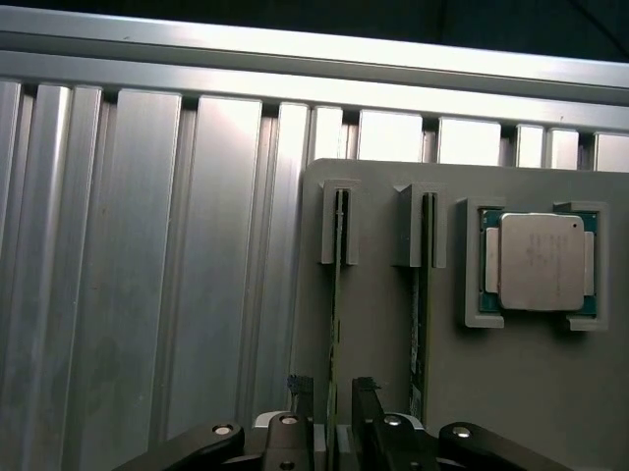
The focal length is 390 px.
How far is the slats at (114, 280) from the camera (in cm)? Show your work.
Real size ≈ 3.9 cm
Edge pixels: (82, 278), (161, 285)
Apparent size = √((161 − 82)² + (285 − 278)²) = 79 px
Distance = focal length × real size ÷ apparent size = 390 × 3.9 ÷ 79 = 19.3 cm
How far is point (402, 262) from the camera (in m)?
0.172
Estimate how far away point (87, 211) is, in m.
0.187
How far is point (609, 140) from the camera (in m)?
0.194
